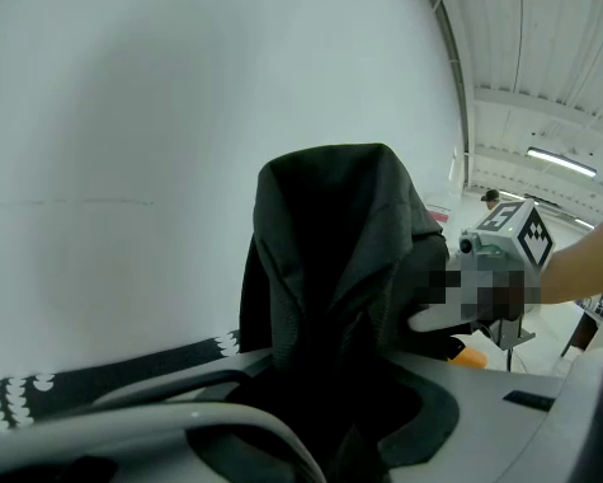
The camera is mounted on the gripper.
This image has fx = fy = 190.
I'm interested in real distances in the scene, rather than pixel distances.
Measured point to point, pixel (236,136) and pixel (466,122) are 362.5cm apart.
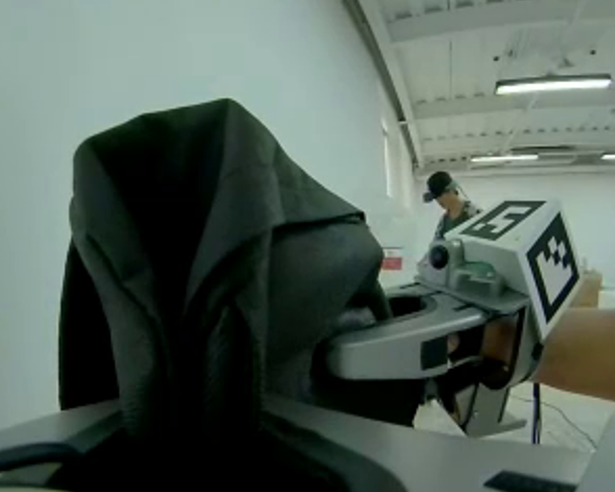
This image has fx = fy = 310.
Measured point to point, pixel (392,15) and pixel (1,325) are 301.2cm apart.
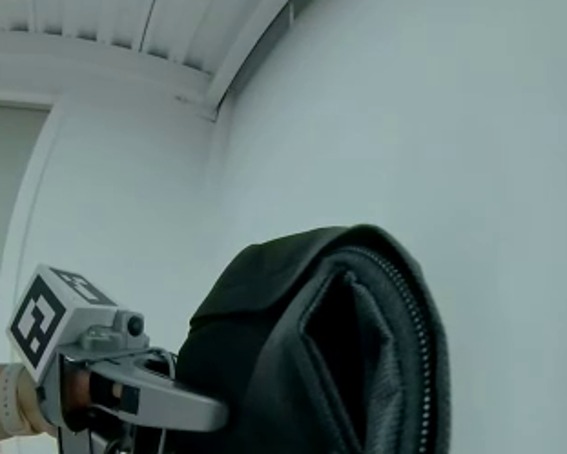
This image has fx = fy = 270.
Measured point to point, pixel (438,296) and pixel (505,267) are 10.6cm apart.
